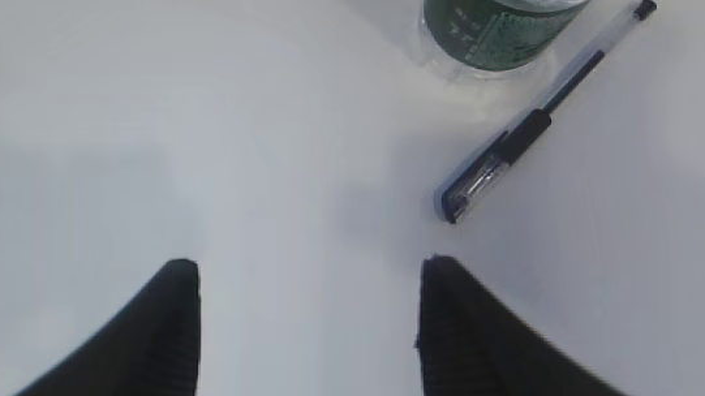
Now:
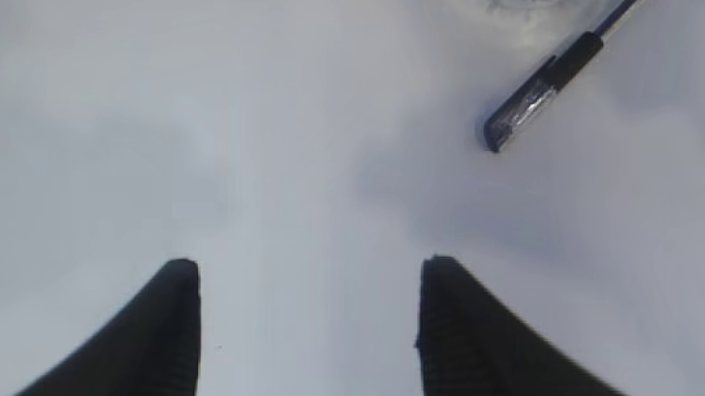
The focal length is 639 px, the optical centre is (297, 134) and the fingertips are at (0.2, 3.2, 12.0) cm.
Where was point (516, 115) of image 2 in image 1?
[471, 187]
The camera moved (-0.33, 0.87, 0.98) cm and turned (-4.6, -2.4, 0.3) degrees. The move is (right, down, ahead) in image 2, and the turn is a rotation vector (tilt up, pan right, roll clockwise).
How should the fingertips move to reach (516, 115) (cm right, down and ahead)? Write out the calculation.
Match in image 1: (471, 187)
Lens distortion: small
Corrected for the turn = (471, 187) rotated by (4.6, 2.4, -0.3) degrees = (500, 135)
Disparity in y = 135 - 115 = 20 px
Pixels from centre = 135 - 134 = 1 px
Depth = (focal length * move down - pixels from centre * move ahead) / disparity = (639 * 0.87 - 1 * 0.98) / 20 = (555.93 - 0.98) / 20 = 554.95 / 20 = 27.7 cm
Right of the camera = (x - centre x) * depth / focal length = (516 - 297) * 27.7 / 639 = 9.5 cm
Down from the camera = (y - centre y) * depth / focal length = (115 - 134) * 27.7 / 639 = -0.8 cm
Offset = (right, down, depth) - fingertips = (9.5, -0.8, 27.7) - (0.2, 3.2, 12.0) = (9.3, -4.0, 15.7) cm
Would the fingertips close on that exact spot? no
